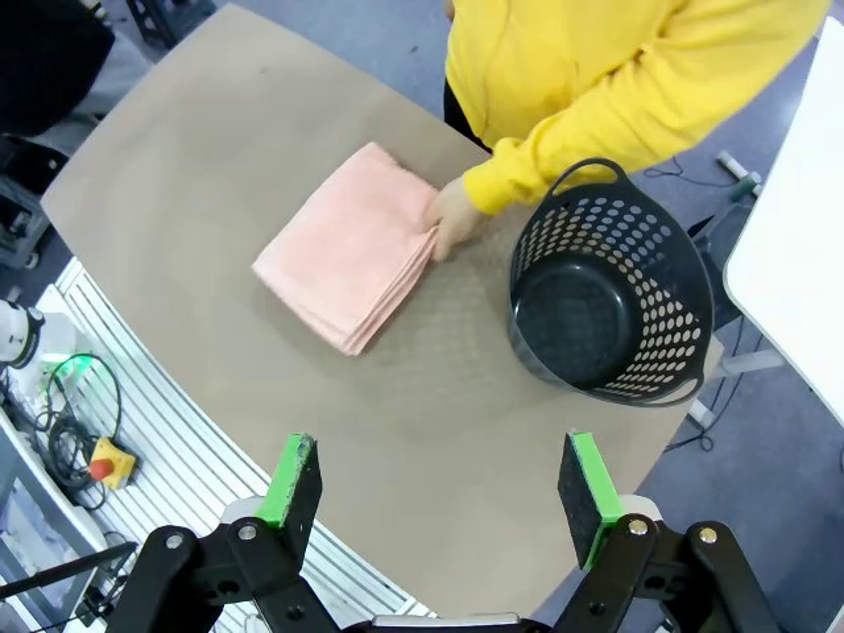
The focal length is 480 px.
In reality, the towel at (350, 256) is 0.260 m wide.
